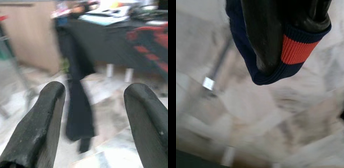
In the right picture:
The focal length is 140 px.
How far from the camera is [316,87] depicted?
802mm

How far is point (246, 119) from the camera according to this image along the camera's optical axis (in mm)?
892

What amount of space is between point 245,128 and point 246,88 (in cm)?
28.9

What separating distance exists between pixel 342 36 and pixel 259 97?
0.55 m

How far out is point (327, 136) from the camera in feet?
3.06

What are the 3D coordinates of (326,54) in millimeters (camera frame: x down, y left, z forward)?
(-155, -350, 713)

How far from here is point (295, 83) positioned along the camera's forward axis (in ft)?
2.61

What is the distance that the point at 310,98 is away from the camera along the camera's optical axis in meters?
0.83

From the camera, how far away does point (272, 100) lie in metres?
0.84

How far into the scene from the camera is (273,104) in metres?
0.85

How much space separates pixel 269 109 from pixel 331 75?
41.3 cm

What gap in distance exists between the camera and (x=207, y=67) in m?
0.76

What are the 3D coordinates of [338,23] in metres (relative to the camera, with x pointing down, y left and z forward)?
(-0.289, -0.375, 0.638)

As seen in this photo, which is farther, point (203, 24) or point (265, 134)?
point (265, 134)

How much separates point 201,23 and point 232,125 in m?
0.61

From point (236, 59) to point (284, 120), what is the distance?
484mm

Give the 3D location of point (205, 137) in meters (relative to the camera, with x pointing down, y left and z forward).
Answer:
(0.360, 0.366, 0.953)

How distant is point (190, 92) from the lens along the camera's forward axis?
0.83m

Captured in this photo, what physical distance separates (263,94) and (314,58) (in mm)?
349

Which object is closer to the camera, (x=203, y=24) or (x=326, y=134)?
(x=203, y=24)

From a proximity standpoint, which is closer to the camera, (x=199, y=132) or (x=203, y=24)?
(x=203, y=24)
